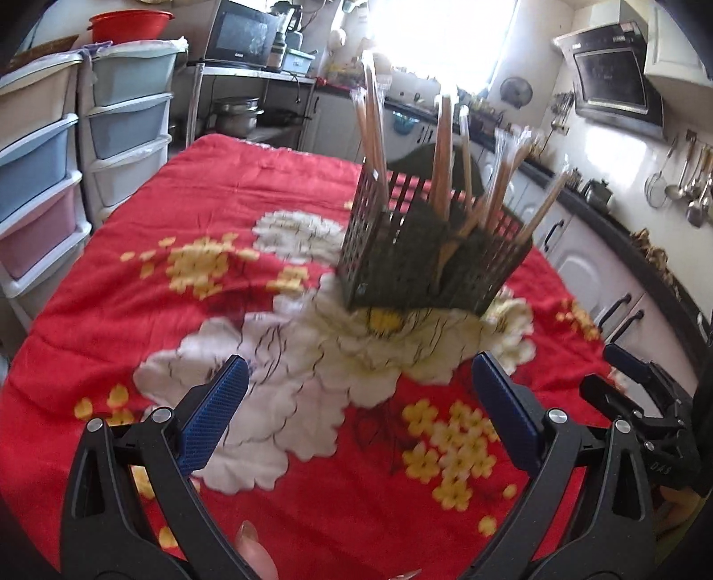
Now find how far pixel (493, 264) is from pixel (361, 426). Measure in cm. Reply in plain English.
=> Roughly 19.5 centimeters.
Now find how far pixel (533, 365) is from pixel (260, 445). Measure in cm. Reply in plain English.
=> Roughly 28.9 centimeters.
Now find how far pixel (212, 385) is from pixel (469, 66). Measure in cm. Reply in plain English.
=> Roughly 269.0 centimeters.
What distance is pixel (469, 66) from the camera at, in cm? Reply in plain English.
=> Maybe 166.5 centimeters.
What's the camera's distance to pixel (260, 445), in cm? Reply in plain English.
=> I'd estimate 13.9 centimeters.
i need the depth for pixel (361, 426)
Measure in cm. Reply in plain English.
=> That's 16.9 centimeters.
